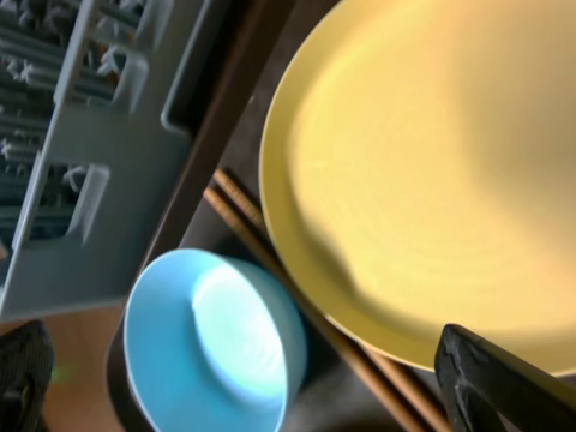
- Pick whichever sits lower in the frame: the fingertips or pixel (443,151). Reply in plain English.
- The fingertips are lower in the frame.
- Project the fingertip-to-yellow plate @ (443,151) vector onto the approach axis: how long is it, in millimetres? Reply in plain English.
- The yellow plate: 106 millimetres.
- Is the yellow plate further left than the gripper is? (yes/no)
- no
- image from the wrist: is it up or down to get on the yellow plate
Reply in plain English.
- Go up to aim at the yellow plate.
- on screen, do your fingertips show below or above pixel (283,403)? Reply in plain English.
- The fingertips appear above pixel (283,403) in the image.
